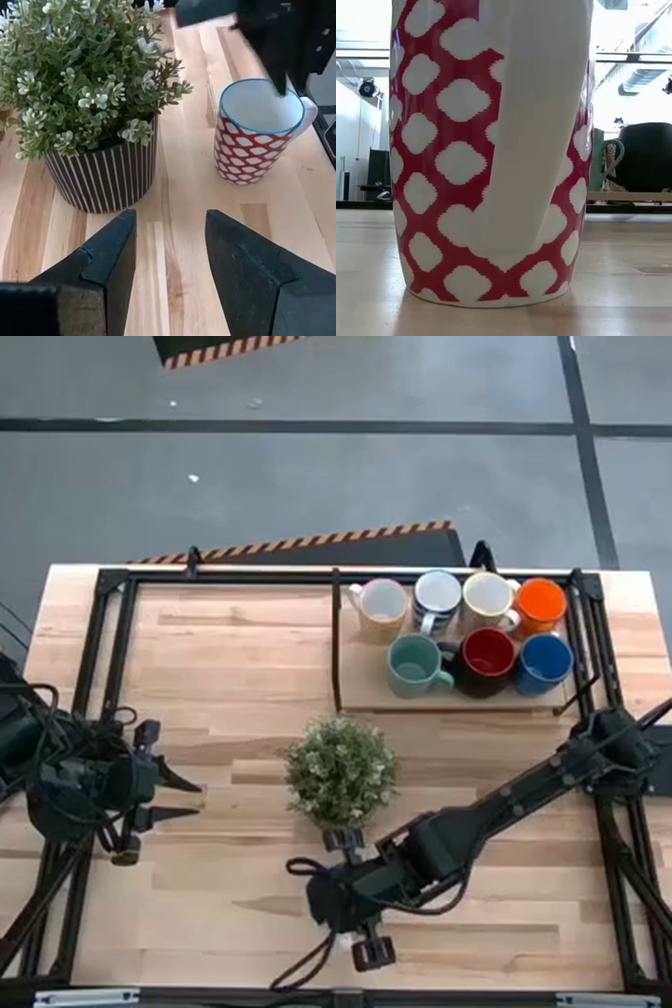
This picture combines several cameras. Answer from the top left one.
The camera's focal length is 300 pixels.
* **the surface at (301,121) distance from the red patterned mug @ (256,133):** 5.1cm
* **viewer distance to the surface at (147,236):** 33.9cm
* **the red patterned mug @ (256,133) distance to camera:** 29.4cm
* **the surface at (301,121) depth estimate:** 30.8cm
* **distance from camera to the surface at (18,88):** 22.9cm
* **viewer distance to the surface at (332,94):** 191.6cm
